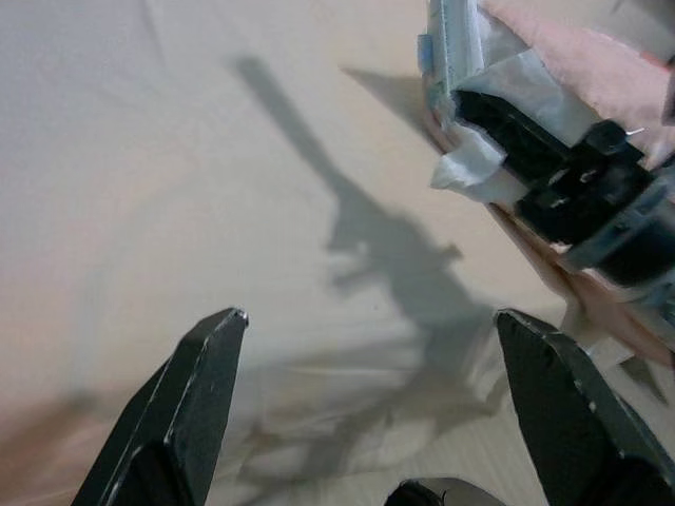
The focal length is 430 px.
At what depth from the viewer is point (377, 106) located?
47.2 cm

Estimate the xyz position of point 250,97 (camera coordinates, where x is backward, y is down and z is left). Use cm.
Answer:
(-34.4, -12.4, 7.3)

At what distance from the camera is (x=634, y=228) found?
0.672 feet

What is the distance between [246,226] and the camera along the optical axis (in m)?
0.24

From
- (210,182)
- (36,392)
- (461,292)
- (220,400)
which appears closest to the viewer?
(220,400)

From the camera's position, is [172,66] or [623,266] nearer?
[623,266]

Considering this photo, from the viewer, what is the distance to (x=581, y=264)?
0.22 meters

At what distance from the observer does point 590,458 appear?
0.237 ft

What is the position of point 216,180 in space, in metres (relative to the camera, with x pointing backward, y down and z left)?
(-0.256, -0.043, 0.074)

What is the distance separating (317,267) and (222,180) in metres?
0.08

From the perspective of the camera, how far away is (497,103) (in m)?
0.21

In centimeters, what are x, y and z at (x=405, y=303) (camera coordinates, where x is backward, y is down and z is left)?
(-27.1, 3.2, -4.0)

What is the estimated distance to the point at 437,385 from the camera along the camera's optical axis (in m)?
0.28

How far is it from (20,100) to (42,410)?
161mm

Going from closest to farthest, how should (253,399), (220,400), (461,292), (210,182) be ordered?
(220,400) < (253,399) < (210,182) < (461,292)

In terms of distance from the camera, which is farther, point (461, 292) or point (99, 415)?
point (461, 292)

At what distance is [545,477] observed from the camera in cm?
8.2

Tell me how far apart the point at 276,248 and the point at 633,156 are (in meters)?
0.18

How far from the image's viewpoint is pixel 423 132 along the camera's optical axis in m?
0.49

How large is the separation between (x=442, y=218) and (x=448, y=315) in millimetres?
109

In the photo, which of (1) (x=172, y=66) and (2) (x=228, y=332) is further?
(1) (x=172, y=66)

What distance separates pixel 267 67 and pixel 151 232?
9.96 inches

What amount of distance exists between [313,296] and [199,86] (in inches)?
7.51
